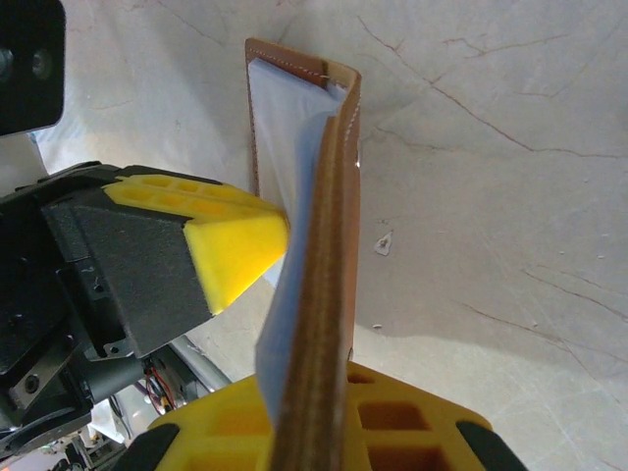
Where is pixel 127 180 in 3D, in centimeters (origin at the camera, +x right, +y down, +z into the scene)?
(-6.7, -2.1, 14.0)

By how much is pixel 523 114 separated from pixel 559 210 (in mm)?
24

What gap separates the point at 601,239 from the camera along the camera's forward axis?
86 millimetres

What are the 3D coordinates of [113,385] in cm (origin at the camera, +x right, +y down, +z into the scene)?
(-18.5, 14.0, 36.1)

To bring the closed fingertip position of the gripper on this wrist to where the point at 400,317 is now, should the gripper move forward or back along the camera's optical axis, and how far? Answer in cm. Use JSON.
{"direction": "forward", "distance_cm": 4.5}

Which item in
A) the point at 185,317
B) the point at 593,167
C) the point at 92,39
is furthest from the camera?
the point at 92,39

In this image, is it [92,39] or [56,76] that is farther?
[92,39]

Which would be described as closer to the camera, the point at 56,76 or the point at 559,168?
the point at 559,168

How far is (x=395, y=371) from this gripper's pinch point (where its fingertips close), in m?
0.067

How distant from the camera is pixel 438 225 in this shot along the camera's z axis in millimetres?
114

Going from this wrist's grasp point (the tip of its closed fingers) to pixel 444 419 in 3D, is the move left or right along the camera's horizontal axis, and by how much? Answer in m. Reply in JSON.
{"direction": "right", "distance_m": 0.021}

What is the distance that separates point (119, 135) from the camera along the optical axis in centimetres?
27.3

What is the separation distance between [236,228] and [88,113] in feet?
0.833

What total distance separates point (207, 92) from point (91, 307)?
0.344 feet

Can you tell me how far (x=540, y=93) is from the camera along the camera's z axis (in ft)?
0.279

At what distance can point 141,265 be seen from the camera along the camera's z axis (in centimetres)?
12.3

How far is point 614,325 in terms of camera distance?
0.294 ft

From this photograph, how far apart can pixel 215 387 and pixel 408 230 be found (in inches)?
9.36

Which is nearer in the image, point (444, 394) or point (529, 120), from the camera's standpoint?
point (529, 120)

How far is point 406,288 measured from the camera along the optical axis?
131 mm

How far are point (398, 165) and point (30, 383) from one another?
0.137 m

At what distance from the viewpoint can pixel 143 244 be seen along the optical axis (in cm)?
12.0

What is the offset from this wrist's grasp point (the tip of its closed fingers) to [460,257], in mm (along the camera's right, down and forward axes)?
(43, -29, 20)

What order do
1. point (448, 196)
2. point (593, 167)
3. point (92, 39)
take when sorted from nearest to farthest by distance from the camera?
point (593, 167) < point (448, 196) < point (92, 39)

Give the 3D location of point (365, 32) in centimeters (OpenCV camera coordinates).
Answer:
(1.6, -5.9, 11.0)

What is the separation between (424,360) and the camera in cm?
13.6
